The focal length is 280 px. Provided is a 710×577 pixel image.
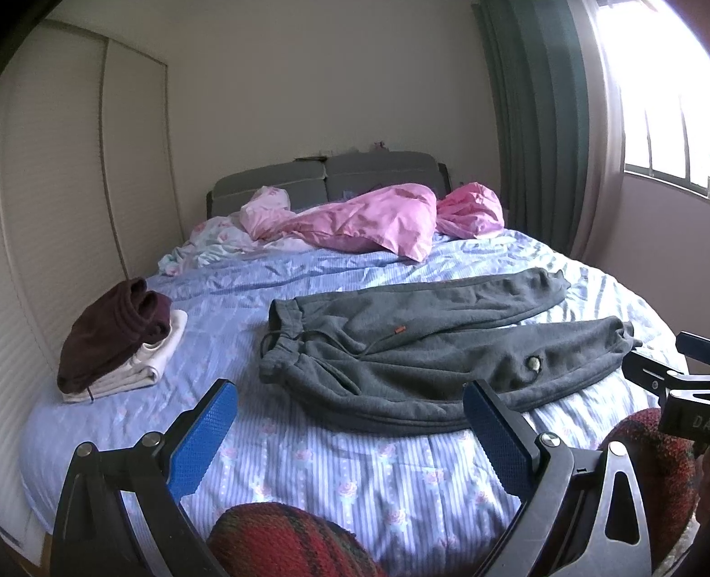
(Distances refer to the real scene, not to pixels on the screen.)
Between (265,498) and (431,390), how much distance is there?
25.3 centimetres

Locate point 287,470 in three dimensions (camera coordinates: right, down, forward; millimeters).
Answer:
(-80, 217, 276)

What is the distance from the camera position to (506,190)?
7.064ft

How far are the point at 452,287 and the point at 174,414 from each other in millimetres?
615

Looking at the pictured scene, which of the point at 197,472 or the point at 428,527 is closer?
the point at 197,472

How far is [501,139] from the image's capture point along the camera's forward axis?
1967 millimetres

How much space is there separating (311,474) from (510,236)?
1082 millimetres

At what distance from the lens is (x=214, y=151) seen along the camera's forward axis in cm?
193.6

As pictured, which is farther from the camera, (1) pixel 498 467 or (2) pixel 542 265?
(2) pixel 542 265

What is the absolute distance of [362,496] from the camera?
246mm

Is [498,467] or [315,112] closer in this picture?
[498,467]

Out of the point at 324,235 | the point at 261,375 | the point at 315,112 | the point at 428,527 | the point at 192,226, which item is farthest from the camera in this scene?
the point at 192,226

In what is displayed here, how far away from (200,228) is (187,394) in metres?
1.12

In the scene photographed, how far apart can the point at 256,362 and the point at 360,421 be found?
234 mm

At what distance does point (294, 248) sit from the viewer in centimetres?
89.8

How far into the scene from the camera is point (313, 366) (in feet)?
1.17

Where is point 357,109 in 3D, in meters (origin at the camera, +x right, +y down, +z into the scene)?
(0.029, -1.466, 1.948)

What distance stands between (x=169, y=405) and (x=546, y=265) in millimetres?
995

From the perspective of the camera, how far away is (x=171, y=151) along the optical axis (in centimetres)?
186.1

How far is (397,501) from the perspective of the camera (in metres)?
0.24

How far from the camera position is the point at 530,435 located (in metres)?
0.07

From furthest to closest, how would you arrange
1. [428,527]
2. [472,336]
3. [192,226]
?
[192,226]
[472,336]
[428,527]

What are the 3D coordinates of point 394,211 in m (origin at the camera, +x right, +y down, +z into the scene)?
(0.126, -0.246, 0.867)
